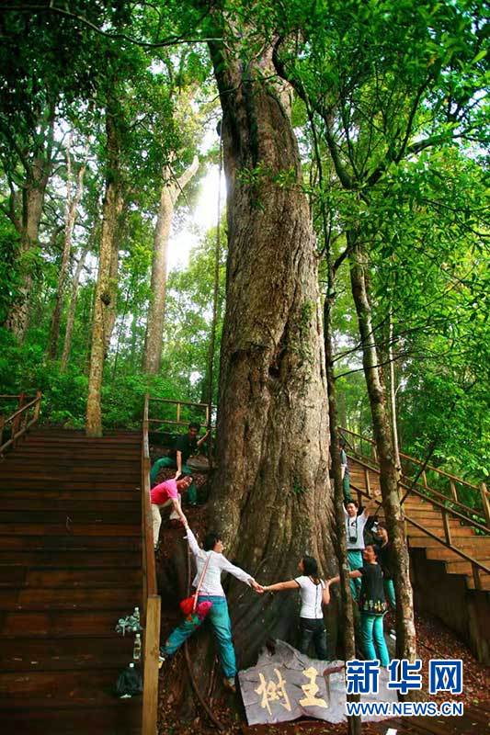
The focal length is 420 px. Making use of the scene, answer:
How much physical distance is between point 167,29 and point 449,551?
33.4ft

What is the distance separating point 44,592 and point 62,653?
88 centimetres

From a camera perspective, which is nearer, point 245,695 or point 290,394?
point 245,695

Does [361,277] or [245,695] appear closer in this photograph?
[245,695]

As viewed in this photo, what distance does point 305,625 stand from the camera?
4.25 m

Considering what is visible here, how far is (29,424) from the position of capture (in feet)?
31.3

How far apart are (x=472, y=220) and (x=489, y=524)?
773cm

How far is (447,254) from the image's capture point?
4.07 metres

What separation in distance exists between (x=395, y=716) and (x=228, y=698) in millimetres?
1661

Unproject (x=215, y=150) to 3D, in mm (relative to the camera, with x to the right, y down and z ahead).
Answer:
(-1338, -9892, 18938)

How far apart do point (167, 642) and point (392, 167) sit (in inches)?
181

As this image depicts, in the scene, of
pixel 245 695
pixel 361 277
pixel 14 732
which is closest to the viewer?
pixel 14 732

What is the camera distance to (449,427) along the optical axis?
9.73m

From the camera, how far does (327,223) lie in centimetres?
425

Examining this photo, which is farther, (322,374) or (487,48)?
(322,374)

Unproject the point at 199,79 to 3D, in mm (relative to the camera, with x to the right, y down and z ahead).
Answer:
(-968, -6194, 8945)

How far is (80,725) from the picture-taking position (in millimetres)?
3117

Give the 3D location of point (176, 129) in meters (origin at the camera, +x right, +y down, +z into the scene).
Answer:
(-1.87, -6.47, 11.28)

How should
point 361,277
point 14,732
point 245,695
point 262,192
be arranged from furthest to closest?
point 262,192 → point 361,277 → point 245,695 → point 14,732

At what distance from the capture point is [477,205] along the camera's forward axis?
11.9ft

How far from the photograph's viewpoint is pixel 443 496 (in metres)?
9.30

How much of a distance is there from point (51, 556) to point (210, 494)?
2078 mm

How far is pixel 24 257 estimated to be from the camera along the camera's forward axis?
10.4 m
